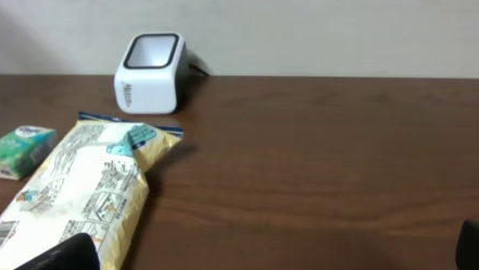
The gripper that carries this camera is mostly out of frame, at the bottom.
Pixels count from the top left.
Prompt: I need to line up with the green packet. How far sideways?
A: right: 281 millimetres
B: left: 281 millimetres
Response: B

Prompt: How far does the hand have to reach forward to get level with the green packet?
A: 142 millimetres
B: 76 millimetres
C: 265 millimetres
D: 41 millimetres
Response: C

